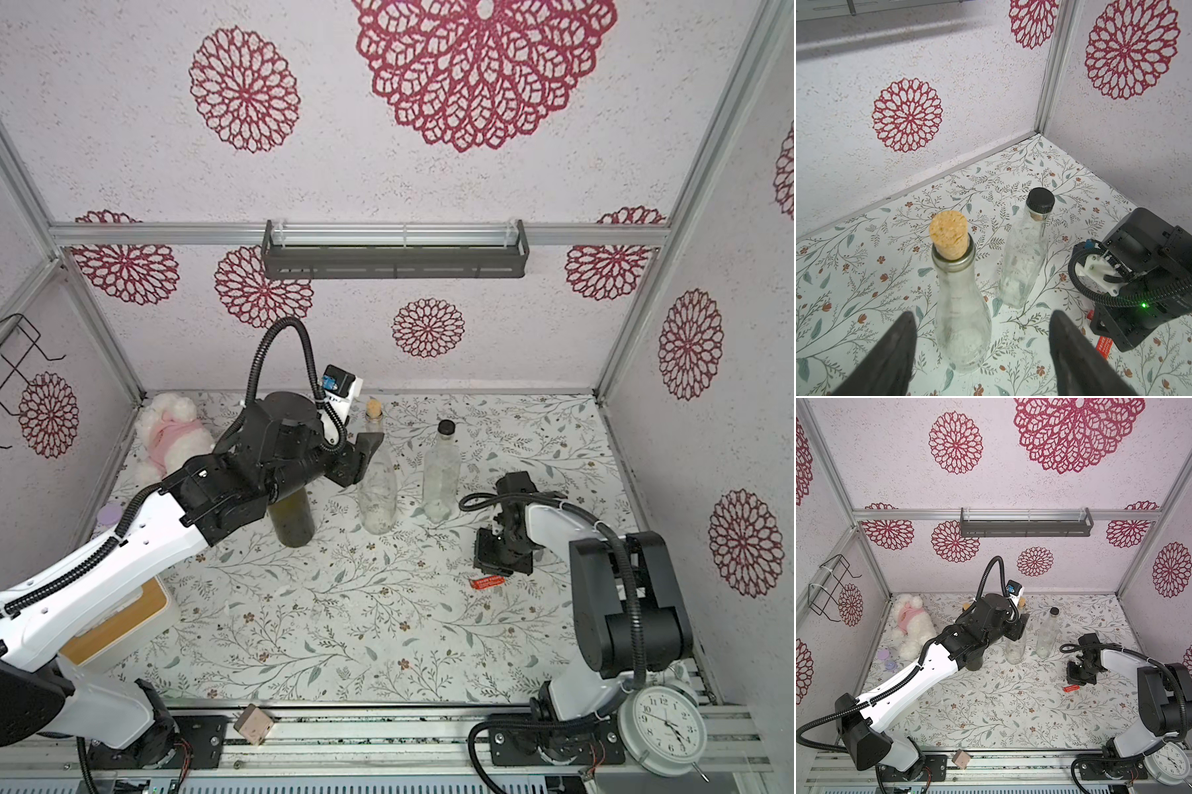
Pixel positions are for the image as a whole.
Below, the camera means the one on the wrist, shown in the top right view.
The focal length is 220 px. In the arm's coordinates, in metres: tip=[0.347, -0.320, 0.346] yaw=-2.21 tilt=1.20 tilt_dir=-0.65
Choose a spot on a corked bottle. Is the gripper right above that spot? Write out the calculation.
Corked bottle: at (962, 309)
Going straight down, the gripper lands at: (980, 384)
Gap right in the image ≈ -0.018 m
Gap up in the image ≈ 0.031 m
Image right, in the arm's axes = (cos(yaw), sin(yaw)) = (cos(-2.21), sin(-2.21)) = (-0.597, -0.803)
Image up, in the arm's axes = (-sin(yaw), cos(yaw)) = (0.803, -0.597)
Move = gap right × image right + gap up × image up = -0.018 × (-0.597, -0.803) + 0.031 × (0.803, -0.597) = (0.036, -0.004) m
Goal = tip + move = (0.347, -0.320) + (0.036, -0.004) = (0.383, -0.324) m
Distance to move = √(0.036² + (-0.004)²) = 0.036 m
Lined up (within 0.02 m)? 0.036 ≥ 0.02, so no
